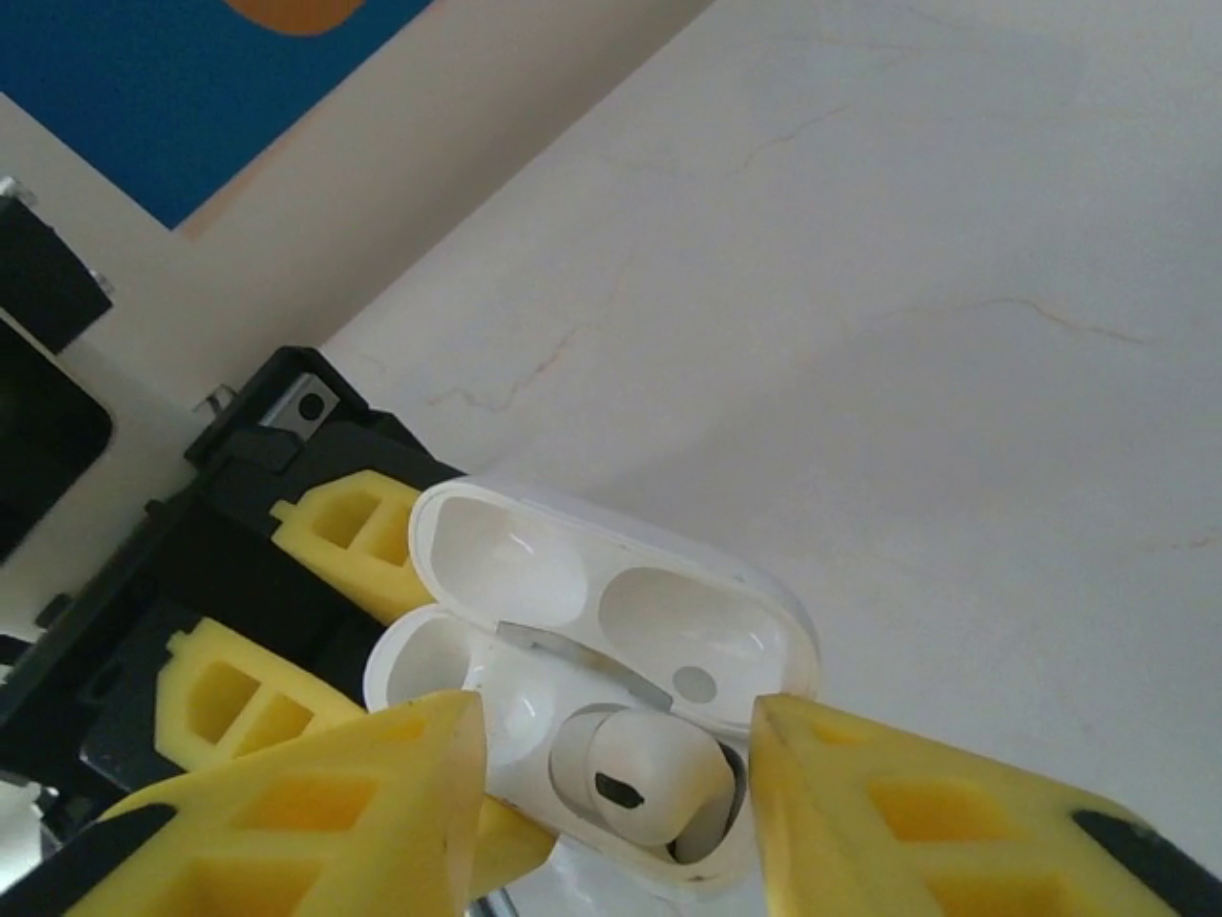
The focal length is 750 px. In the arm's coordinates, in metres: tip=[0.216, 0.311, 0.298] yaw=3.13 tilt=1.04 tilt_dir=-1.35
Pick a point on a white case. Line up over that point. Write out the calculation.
White case: at (631, 597)
Where the gripper would land: (618, 727)
Gap right in the picture: about 0.003 m
Gap up in the picture: about 0.016 m
Picture right, in the arm's axes = (cos(yaw), sin(yaw)) = (cos(3.13), sin(3.13)) = (-1.000, 0.012)
Picture up, in the arm's axes = (-sin(yaw), cos(yaw)) = (-0.012, -1.000)
Move = gap right * picture right + gap up * picture up = 0.003 * (-1.000, 0.012) + 0.016 * (-0.012, -1.000) = (-0.003, -0.016) m
New position = tip + move = (0.216, 0.311) + (-0.003, -0.016) = (0.213, 0.295) m
Distance to move = sqrt((-0.003)^2 + (-0.016)^2) = 0.016 m
Lined up to begin with (within 0.02 m)? 0.016 < 0.02, so yes
